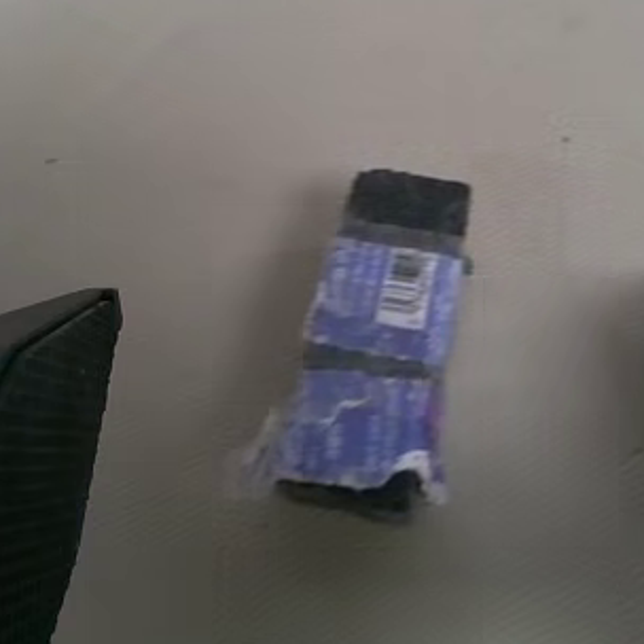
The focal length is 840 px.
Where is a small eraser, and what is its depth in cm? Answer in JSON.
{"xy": [382, 335], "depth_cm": 9.6}
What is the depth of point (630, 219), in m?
0.11
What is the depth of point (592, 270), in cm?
11.2
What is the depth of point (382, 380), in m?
0.09
